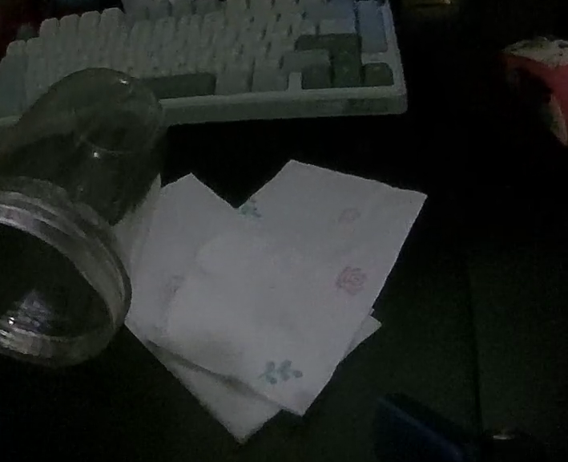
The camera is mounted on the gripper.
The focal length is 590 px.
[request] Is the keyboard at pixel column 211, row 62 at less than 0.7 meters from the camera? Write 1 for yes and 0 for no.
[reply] 1
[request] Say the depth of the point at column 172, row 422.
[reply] ~0.232 meters.
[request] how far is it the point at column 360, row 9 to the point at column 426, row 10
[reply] ~0.089 meters.
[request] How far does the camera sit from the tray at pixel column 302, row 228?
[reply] Not visible.
